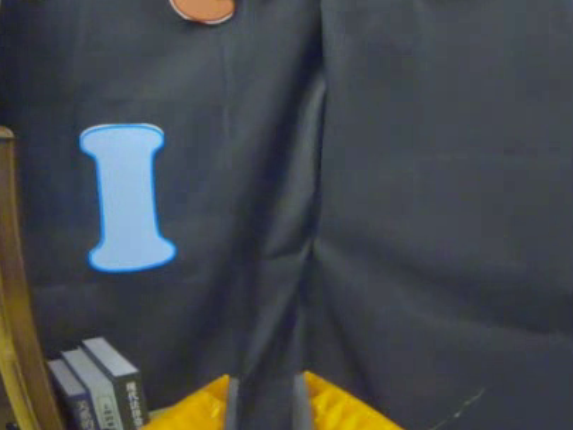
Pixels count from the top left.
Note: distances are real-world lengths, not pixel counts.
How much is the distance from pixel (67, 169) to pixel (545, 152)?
Around 83.1 centimeters
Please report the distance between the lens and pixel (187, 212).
Around 88.0 centimeters
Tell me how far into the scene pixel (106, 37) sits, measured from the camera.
Around 76.9 centimeters
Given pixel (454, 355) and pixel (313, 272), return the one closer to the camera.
Pixel (454, 355)
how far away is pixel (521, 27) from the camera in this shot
Around 67.7 centimeters
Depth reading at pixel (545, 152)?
Around 67.0 centimeters
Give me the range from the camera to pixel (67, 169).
Around 74.6 centimeters
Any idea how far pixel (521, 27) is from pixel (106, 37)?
Around 77.8 centimeters
